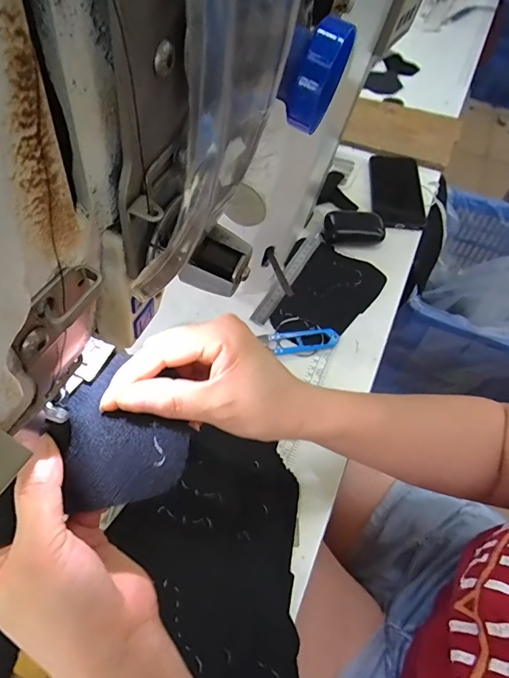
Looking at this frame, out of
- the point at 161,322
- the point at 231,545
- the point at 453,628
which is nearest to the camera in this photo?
the point at 453,628

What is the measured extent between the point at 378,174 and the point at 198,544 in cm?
61.4

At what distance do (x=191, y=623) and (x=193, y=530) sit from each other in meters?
0.066

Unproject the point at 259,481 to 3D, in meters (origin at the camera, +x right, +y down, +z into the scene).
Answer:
(0.004, 0.134, 0.388)

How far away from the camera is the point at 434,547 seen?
49.7cm

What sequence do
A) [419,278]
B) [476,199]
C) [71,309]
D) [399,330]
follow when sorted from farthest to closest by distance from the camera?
[476,199], [399,330], [419,278], [71,309]

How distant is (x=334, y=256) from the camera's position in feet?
1.906

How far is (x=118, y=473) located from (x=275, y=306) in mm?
322

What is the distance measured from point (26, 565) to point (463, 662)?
0.263 m

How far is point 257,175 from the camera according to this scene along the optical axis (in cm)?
36.7

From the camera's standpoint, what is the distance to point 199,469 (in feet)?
1.255

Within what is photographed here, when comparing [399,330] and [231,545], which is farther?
[399,330]

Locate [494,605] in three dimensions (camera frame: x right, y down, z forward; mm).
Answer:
(143, 159, 246)

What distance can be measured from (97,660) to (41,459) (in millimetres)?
96

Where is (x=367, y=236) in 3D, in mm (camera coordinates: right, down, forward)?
(161, -146, 589)

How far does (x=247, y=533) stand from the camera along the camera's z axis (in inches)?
14.19

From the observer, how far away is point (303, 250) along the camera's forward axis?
575 mm

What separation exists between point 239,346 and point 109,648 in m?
0.158

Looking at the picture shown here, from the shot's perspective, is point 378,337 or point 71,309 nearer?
point 71,309

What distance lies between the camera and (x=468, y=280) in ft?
2.765

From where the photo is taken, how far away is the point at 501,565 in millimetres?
266

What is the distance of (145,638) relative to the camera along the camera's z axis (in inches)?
8.19

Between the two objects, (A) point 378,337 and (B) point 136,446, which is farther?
(A) point 378,337
